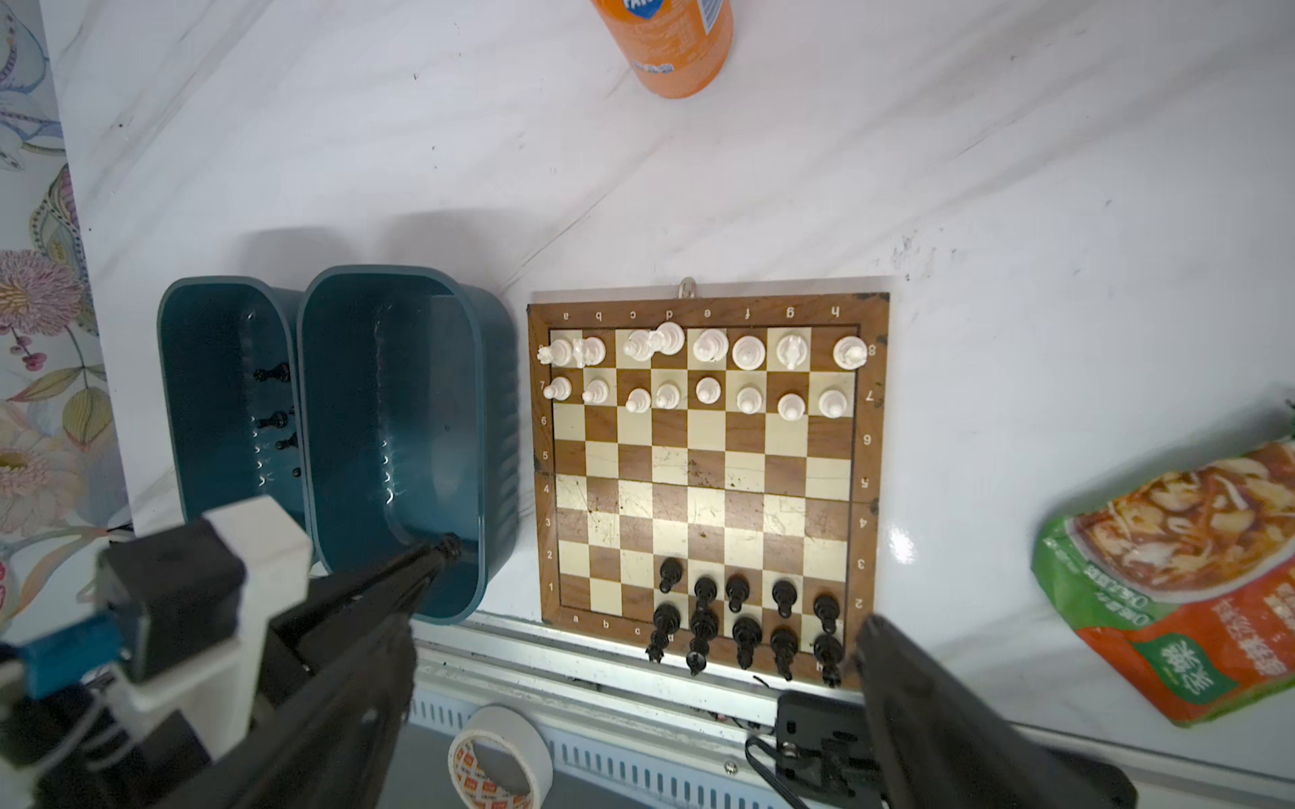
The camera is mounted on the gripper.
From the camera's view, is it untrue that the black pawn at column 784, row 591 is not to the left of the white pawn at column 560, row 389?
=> no
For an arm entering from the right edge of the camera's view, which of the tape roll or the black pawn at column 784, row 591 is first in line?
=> the black pawn
